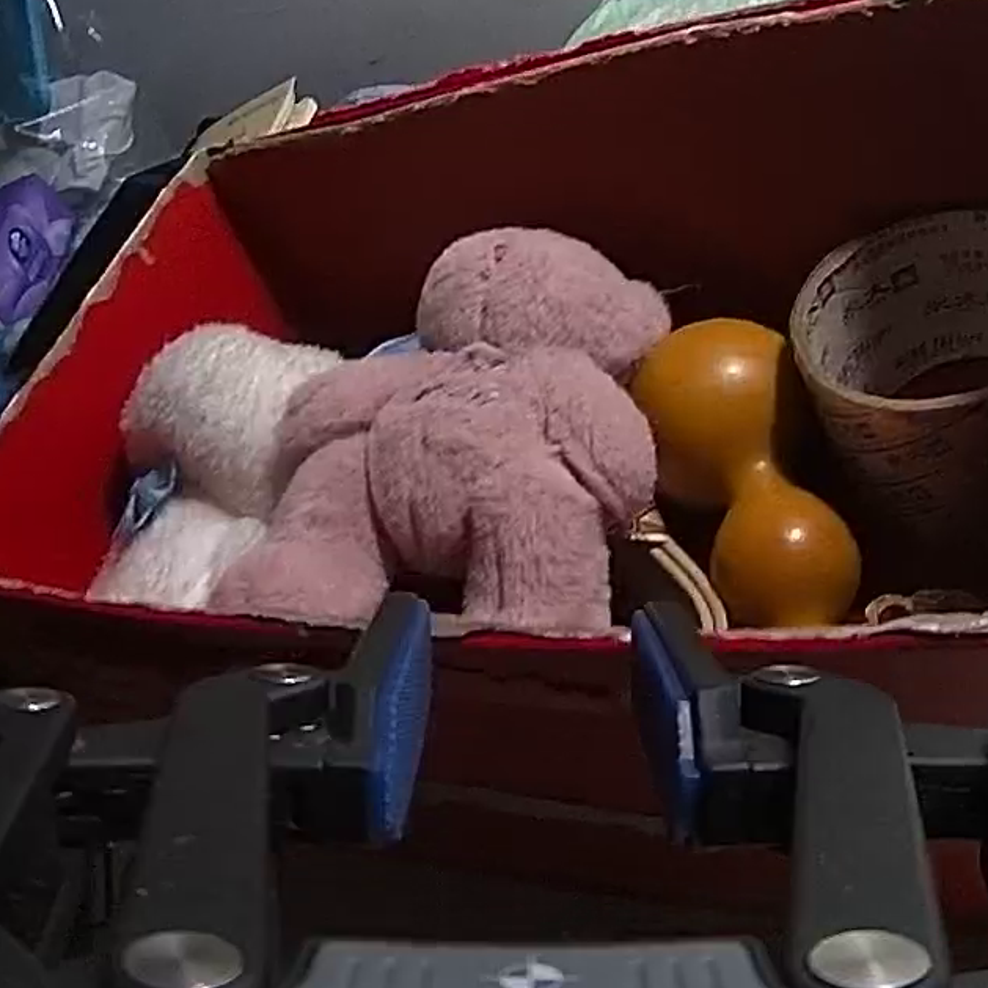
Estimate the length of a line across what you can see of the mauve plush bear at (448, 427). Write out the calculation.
Actual size ≈ 9.7 cm
Opposite edges: (287, 412), (653, 447)
Size in pixels = √((653 - 287)² + (447 - 412)²) = 368 px
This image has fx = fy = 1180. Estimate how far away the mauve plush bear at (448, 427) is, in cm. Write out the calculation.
Distance = focal length · actual size / size in pixels = 1180 · 9.7 / 368 = 31.1 cm
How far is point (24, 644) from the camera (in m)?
0.280
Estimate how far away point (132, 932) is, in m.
0.058
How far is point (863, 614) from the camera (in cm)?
30.8
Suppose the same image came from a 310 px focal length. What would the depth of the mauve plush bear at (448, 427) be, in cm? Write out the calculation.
Distance = focal length · actual size / size in pixels = 310 · 9.7 / 368 = 8.2 cm
